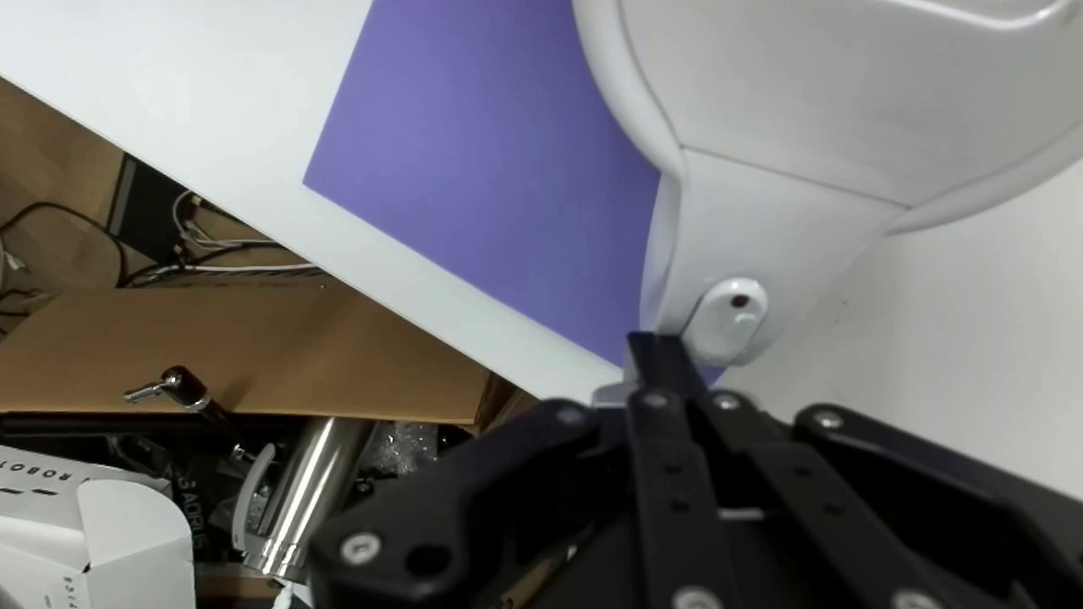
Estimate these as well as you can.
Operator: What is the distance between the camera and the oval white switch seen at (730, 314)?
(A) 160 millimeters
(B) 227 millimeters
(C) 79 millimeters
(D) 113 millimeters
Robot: (A) 160 millimeters
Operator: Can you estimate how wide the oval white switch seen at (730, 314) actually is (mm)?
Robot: 18 millimeters
